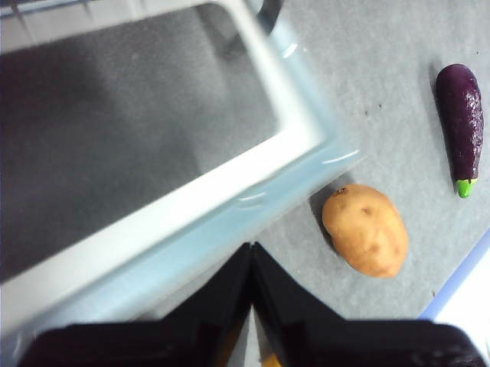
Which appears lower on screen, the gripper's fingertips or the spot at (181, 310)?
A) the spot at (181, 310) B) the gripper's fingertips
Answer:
A)
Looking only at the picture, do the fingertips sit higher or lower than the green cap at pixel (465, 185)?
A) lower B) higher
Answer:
A)
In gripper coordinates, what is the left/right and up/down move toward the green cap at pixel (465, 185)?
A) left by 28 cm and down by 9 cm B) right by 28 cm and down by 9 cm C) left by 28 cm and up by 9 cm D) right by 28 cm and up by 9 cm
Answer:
B)
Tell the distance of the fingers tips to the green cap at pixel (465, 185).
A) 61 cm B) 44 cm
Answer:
B)
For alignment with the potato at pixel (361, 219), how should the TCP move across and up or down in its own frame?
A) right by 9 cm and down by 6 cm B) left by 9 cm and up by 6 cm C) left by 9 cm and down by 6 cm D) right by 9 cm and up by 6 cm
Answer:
A)
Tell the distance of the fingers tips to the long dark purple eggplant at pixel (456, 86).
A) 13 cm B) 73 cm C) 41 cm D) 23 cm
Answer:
C)
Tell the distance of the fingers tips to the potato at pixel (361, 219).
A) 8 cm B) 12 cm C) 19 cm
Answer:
C)
